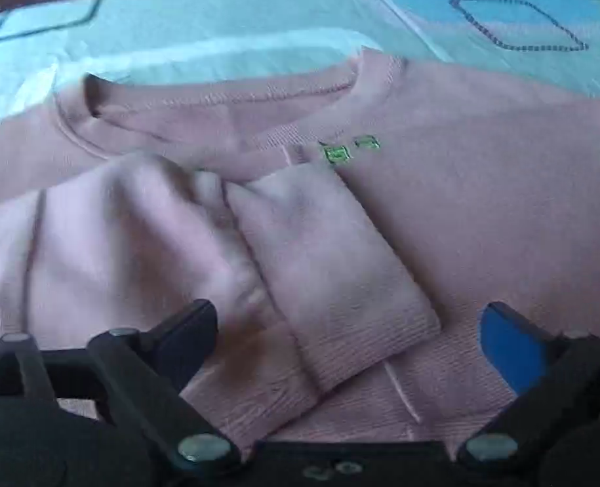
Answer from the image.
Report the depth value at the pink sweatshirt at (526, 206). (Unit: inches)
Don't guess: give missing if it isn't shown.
Approximately 8.3 inches.
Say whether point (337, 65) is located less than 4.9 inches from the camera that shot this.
no
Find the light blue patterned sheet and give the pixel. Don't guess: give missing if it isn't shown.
(244, 23)
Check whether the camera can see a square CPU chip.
no
